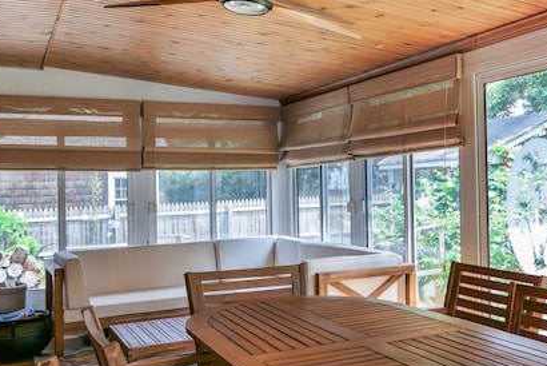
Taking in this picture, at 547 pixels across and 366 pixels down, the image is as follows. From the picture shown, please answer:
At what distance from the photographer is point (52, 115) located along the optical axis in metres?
5.98

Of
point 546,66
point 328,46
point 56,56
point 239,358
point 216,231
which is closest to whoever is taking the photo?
point 239,358

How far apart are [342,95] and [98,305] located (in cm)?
284

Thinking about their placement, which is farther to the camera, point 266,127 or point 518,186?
point 266,127

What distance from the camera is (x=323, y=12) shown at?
3518 mm

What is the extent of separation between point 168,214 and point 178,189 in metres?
0.29

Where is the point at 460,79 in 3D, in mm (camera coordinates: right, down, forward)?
(1348, -744, 4205)

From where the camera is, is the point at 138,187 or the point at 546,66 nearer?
the point at 546,66

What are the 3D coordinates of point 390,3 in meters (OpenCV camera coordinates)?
(0.72, -1.10, 3.61)

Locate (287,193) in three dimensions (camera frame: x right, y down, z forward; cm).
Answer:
(17, 12, 696)

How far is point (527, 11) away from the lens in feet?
11.5

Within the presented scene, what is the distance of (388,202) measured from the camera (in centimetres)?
526

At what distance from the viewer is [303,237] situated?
6702mm

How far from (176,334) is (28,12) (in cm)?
246

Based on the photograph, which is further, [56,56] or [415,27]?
[56,56]

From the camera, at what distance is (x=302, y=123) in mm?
6395

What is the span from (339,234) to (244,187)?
138 centimetres

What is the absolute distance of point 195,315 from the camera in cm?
260

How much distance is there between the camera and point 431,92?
446 centimetres

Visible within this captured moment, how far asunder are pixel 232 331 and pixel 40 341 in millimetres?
3405

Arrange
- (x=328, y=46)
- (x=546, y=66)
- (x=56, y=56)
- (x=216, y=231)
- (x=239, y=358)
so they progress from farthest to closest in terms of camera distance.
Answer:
(x=216, y=231), (x=56, y=56), (x=328, y=46), (x=546, y=66), (x=239, y=358)

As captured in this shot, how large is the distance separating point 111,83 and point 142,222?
57.4 inches

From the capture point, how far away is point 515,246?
3.87 m
